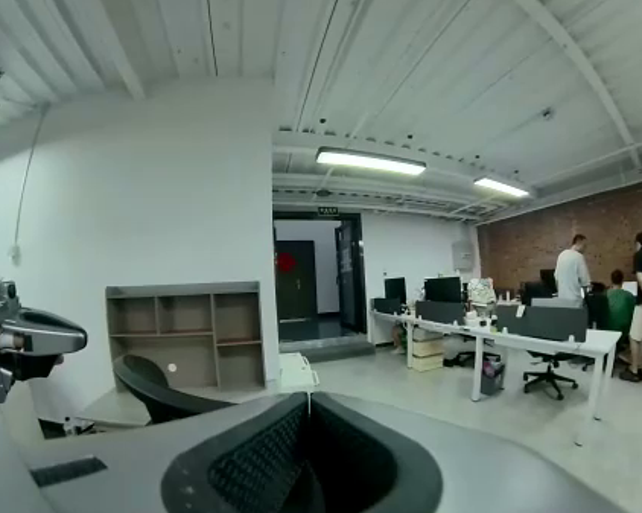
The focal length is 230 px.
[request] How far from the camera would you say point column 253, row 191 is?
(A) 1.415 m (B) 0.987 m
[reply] A
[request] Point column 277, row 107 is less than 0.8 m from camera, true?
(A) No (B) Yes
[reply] A
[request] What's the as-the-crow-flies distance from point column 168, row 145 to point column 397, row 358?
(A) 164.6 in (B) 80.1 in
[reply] A
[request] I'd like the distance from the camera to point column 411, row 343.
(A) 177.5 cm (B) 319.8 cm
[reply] B
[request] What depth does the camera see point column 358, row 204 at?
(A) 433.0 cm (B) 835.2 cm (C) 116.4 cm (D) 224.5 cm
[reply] A
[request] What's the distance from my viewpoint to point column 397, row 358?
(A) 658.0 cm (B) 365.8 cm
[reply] B
